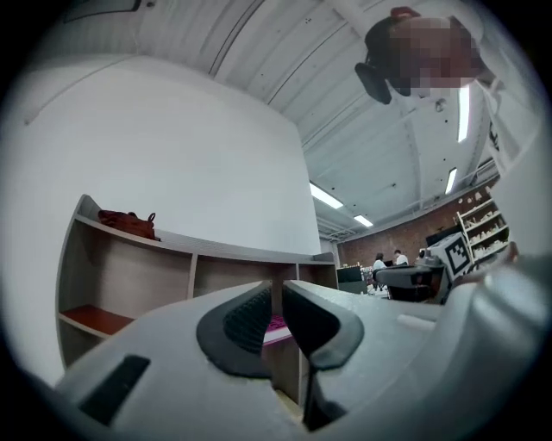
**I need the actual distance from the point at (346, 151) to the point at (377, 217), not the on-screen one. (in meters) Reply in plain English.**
3.406 m or so.

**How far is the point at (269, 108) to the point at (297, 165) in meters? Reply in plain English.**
It comes to 0.831 m.

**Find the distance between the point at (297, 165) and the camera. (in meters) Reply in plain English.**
It's roughly 0.946 m from the lens.

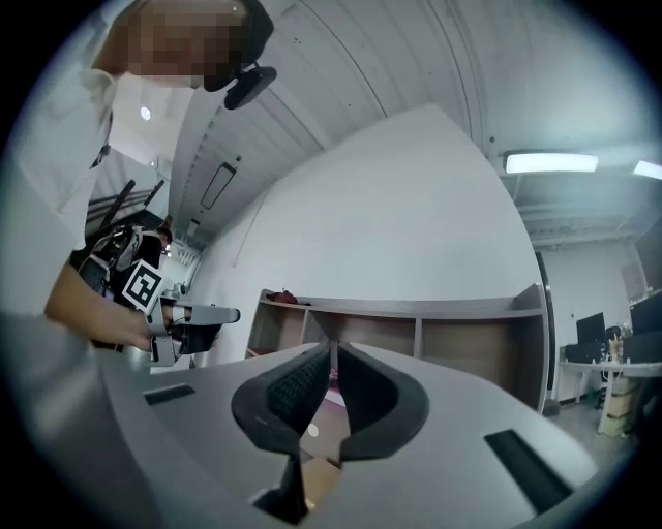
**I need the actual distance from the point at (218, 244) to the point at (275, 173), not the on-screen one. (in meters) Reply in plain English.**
1.765 m or so.

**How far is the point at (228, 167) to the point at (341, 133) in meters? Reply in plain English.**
It comes to 1.262 m.

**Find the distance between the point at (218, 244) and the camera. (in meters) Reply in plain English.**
It's roughly 2.505 m from the lens.

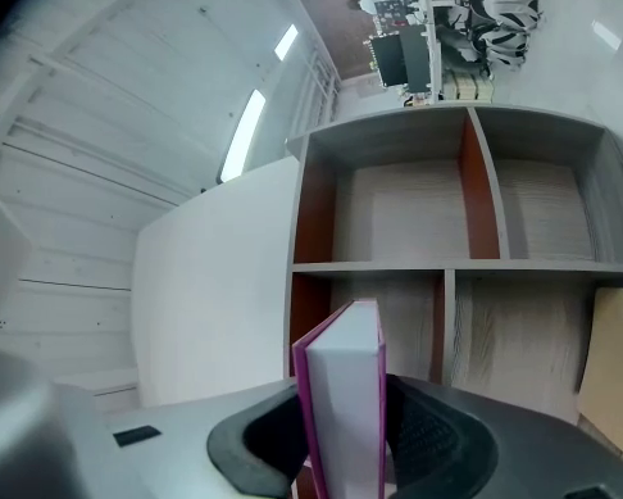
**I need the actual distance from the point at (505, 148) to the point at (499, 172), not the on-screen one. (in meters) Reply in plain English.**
0.051 m or so.

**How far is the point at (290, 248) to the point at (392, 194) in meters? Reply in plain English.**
It comes to 0.235 m.

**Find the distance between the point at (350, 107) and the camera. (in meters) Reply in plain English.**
It's roughly 3.823 m from the lens.

